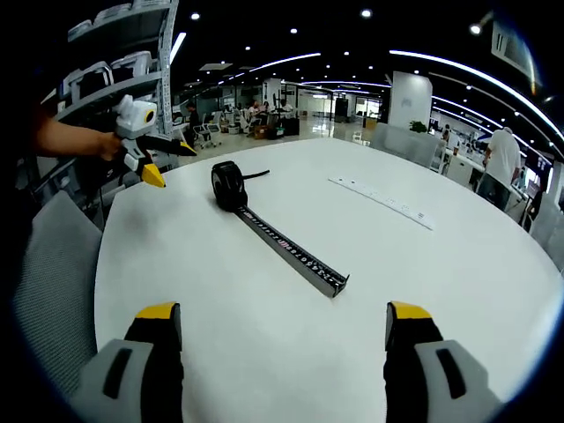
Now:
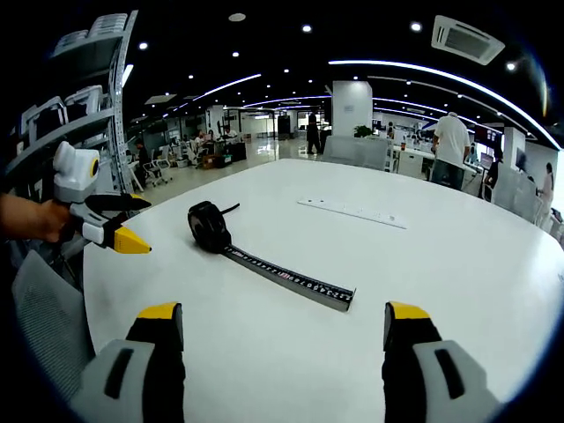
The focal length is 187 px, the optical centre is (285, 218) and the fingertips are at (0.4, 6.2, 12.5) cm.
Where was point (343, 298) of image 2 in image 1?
[332, 282]
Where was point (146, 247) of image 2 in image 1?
[162, 183]
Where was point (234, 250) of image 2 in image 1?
[247, 211]
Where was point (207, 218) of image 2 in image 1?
[225, 176]
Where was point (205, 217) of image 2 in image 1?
[224, 174]
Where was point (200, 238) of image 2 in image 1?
[219, 195]
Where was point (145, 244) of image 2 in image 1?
[162, 181]
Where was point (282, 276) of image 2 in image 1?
[281, 244]
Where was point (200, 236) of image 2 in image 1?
[219, 194]
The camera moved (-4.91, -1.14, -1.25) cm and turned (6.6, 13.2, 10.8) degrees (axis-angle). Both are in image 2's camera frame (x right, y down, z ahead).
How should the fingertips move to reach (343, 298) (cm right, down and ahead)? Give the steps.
In image 1: (332, 282)
Lens distortion: small
Corrected for the turn = (332, 282) rotated by (-6.6, -13.2, -10.8) degrees = (302, 298)
Shift in x = 302 − 343 = -41 px
Pixels from centre = 302 − 285 = 17 px
Depth = (focal length × move right − pixels from centre × move ahead) / shift = (187 × (-4.91) − 17 × (-1.25)) / (-41) = (-918.17 − (-21.25)) / (-41) = -896.92 / (-41) = 21.9 cm
Right of the camera ≈ 7.5 cm
Down from the camera ≈ 10.3 cm
From the fingertips = (right, down, depth) − fingertips = (7.5, 10.3, 21.9) − (0.4, 6.2, 12.5) = (7.1, 4.1, 9.4) cm
Between the fingers? no
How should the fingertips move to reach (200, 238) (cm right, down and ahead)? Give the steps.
In image 1: (219, 195)
Lens distortion: too large to triangulate
Estimated depth ≈ 32.8 cm
Right of the camera ≈ -16.2 cm
Down from the camera ≈ 3.7 cm
From the fingertips = (right, down, depth) − fingertips = (-16.2, 3.7, 32.8) − (0.4, 6.2, 12.5) = (-16.6, -2.5, 20.3) cm
Between the fingers? no
